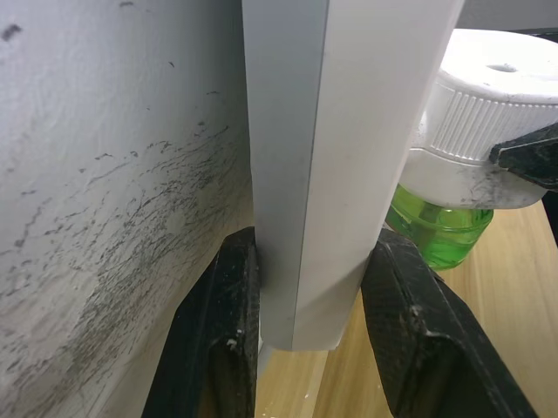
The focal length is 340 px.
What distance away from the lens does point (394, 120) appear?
2.33 inches

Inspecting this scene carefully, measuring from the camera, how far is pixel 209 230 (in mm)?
114

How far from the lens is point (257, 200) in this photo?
0.07 meters

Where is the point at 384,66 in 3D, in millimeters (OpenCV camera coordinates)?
(17, -23, 54)

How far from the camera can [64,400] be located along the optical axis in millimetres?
79

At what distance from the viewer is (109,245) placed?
7.5 centimetres

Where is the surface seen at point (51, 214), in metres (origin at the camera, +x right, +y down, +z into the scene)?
(-0.040, 0.001, 0.060)

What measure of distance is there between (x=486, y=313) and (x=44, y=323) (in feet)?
1.17

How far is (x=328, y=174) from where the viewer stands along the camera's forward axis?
6.4 centimetres

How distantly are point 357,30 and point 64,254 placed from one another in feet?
0.21

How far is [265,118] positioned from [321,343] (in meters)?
0.08

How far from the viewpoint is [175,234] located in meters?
0.10

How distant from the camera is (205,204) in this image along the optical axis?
105 millimetres

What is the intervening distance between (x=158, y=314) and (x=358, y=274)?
0.207 ft

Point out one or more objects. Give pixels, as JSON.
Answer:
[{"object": "green liquid bottle", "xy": [439, 231]}]
